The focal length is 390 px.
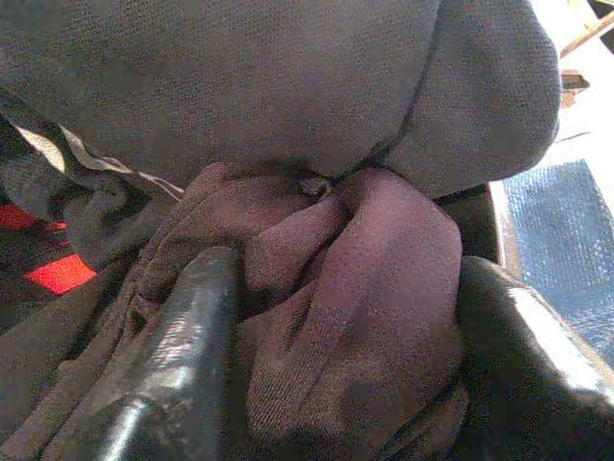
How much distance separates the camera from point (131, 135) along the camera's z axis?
110 millimetres

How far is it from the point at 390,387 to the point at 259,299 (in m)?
0.036

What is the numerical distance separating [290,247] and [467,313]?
43mm

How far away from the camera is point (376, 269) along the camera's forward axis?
0.084 metres

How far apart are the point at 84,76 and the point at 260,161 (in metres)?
0.047

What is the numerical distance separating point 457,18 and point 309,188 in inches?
2.19

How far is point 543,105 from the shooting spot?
3.55 inches

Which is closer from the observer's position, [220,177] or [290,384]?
[290,384]

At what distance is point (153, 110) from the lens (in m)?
0.101

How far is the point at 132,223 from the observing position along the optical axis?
14.9 centimetres

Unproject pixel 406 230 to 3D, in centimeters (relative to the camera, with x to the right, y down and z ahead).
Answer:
(2.2, 0.0, 9.0)

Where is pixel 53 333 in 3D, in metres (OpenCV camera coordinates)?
(-0.083, 0.033, 0.126)

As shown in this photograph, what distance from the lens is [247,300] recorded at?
0.096 m

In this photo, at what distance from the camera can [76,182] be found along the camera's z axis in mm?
143

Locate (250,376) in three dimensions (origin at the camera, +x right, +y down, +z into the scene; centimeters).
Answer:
(-1.1, 2.9, 7.6)

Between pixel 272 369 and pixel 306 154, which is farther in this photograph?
pixel 306 154

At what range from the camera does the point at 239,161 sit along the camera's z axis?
11.2cm

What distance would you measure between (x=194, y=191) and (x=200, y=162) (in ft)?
0.034

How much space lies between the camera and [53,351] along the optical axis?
125mm

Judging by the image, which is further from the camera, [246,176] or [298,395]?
[246,176]
